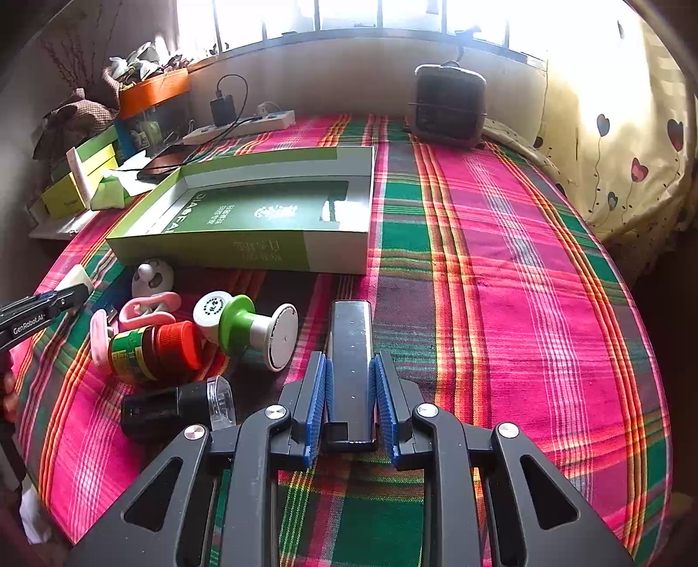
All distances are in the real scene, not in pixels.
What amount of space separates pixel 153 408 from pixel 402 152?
373mm

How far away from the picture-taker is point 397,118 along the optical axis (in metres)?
0.469

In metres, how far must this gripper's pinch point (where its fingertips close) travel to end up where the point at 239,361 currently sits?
0.061

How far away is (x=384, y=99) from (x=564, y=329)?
0.567 metres

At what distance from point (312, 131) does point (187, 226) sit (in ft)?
0.991

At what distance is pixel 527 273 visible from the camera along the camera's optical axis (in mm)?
171

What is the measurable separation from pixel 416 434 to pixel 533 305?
0.138 m

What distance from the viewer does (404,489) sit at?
0.092m

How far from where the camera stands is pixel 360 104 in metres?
0.495

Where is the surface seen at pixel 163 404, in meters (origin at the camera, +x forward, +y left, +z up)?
(0.097, 0.087, -0.053)

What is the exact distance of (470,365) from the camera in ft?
0.419

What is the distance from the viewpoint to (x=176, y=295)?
155 millimetres

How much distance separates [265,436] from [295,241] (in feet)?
0.384

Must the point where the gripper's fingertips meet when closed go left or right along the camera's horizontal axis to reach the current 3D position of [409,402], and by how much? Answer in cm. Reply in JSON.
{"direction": "right", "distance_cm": 1.9}

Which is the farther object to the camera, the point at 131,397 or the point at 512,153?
the point at 512,153

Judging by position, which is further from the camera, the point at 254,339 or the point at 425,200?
the point at 425,200

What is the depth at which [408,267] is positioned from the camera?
0.177m

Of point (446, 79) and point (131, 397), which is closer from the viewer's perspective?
point (131, 397)

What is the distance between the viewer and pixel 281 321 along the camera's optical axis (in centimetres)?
12.4

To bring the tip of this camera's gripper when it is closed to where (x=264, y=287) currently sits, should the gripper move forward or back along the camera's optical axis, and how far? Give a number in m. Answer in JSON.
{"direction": "forward", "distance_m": 0.042}

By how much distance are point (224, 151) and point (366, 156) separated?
28.3 cm

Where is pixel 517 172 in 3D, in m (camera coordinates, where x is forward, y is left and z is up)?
(0.304, -0.248, 0.176)

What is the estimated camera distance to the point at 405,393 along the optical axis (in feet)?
0.278

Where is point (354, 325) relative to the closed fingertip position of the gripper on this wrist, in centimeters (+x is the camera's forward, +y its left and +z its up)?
(0.1, -0.2, 2.1)

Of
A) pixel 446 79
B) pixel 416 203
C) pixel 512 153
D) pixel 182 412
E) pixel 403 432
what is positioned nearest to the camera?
pixel 403 432

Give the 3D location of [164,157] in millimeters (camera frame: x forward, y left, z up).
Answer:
(358, 332, 246)

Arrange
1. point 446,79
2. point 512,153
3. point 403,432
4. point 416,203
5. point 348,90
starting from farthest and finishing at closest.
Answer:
1. point 348,90
2. point 512,153
3. point 446,79
4. point 416,203
5. point 403,432
